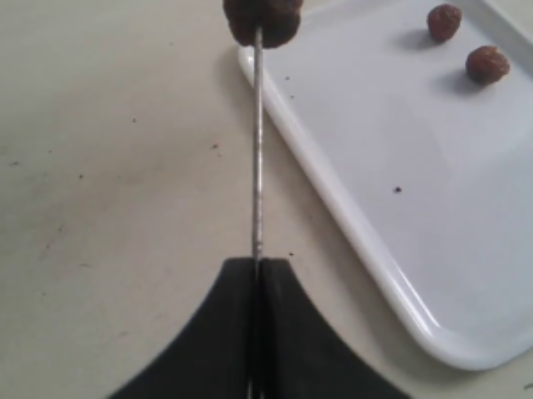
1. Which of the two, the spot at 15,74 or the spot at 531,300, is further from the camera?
The spot at 15,74.
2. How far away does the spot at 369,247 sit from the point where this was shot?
10.5in.
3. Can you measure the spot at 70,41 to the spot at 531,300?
13.6in.
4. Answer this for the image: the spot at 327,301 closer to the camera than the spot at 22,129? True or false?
True.
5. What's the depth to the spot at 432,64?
13.3in.
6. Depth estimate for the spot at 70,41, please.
14.1in.
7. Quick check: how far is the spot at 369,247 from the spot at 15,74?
10.8in.
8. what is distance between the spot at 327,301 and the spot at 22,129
8.9in.
